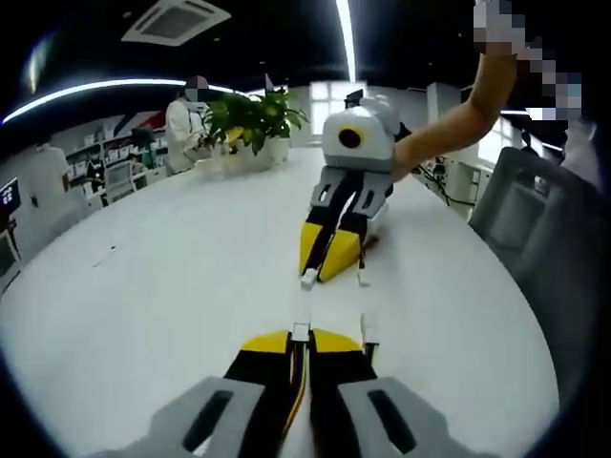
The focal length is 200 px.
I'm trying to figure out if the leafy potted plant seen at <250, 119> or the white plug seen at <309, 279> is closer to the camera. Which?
The white plug.
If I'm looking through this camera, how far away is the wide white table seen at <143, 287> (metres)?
0.161 m.
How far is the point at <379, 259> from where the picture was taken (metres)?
0.203 m.
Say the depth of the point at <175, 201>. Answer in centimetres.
44.4 cm.
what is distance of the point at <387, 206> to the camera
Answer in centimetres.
18.9 cm.
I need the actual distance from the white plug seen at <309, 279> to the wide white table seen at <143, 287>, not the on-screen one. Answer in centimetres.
17.9 cm.
